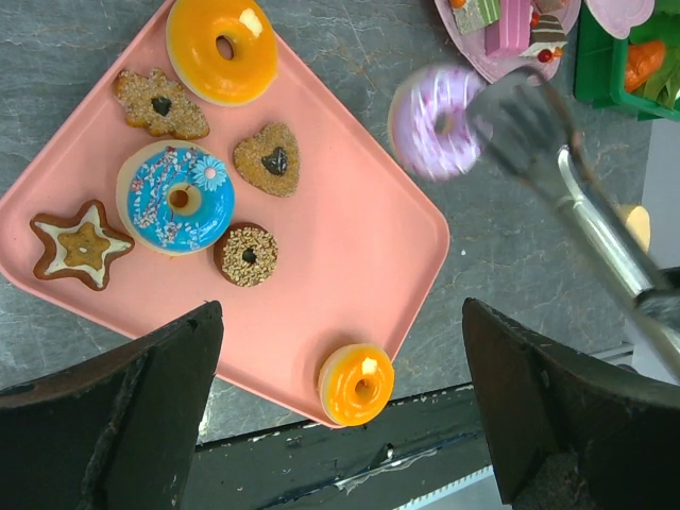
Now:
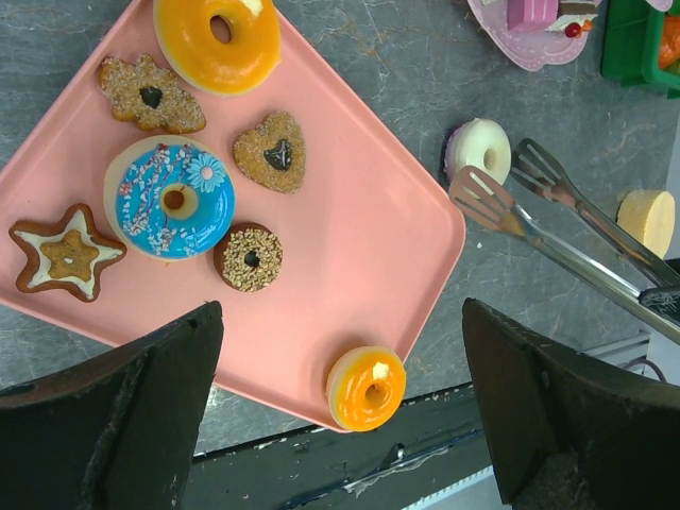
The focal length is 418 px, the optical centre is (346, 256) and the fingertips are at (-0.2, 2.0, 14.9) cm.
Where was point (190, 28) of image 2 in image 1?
[198, 45]
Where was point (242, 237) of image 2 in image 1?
[241, 235]
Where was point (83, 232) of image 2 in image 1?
[96, 225]
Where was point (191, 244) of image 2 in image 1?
[194, 238]
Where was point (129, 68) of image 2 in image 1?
[142, 80]
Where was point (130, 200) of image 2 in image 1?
[140, 195]
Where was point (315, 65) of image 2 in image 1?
[308, 81]
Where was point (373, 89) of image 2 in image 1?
[361, 105]
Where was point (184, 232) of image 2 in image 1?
[188, 226]
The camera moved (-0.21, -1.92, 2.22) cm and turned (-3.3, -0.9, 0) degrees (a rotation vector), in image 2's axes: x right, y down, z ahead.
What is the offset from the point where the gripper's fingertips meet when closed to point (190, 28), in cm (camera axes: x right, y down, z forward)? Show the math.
Match in image 1: (198, 45)
Lens distortion: small
Without the rotation = (198, 45) rotated by (3.3, 0.9, 0) degrees = (201, 15)
Disparity in y = 15 - 28 = -13 px
Pixels from centre = 15 - 256 = -241 px
Depth = (focal length * move down - pixels from centre * move ahead) / disparity = (418 * (-1.92) - (-241) * 2.22) / (-13) = (-802.56 - (-535.02)) / (-13) = -267.54 / (-13) = 20.6 cm
Right of the camera: about -7.8 cm
Down from the camera: about -11.4 cm
Offset = (right, down, depth) - fingertips = (-7.8, -11.4, 20.6) - (-0.2, 2.0, 14.9) = (-7.6, -13.4, 5.7) cm
Between the fingers? no
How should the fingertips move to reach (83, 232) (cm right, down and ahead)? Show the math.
Match in image 1: (96, 225)
Lens distortion: small
Without the rotation = (96, 225) rotated by (3.3, 0.9, 0) degrees = (103, 201)
Disparity in y = 201 - 232 = -31 px
Pixels from centre = 201 - 256 = -55 px
Depth = (focal length * move down - pixels from centre * move ahead) / disparity = (418 * (-1.92) - (-55) * 2.22) / (-31) = (-802.56 - (-122.1)) / (-31) = -680.46 / (-31) = 22.0 cm
Right of the camera: about -14.0 cm
Down from the camera: about -1.3 cm
Offset = (right, down, depth) - fingertips = (-14.0, -1.3, 22.0) - (-0.2, 2.0, 14.9) = (-13.8, -3.3, 7.1) cm
Between the fingers? no
